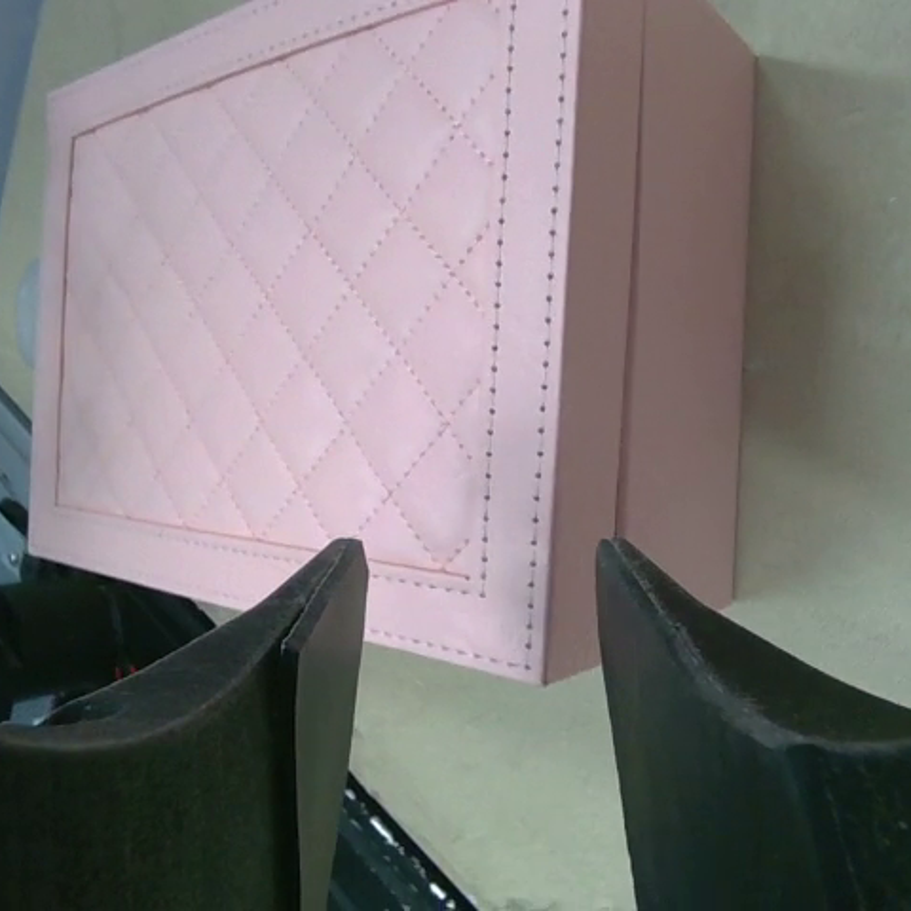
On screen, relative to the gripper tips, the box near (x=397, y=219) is higher.
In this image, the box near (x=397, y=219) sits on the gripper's left.
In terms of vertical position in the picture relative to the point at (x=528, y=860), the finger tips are further up.
